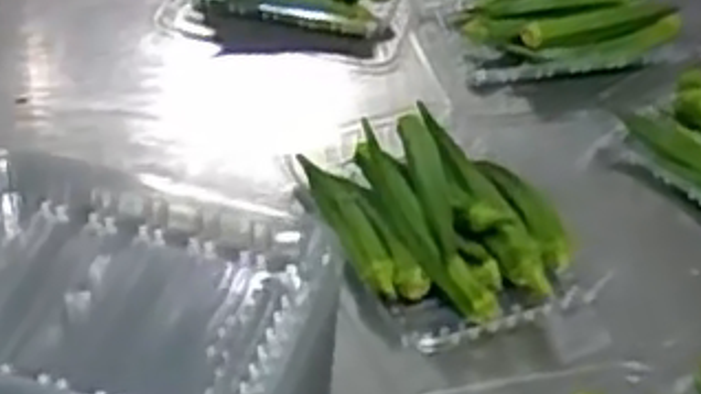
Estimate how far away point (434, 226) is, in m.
0.75
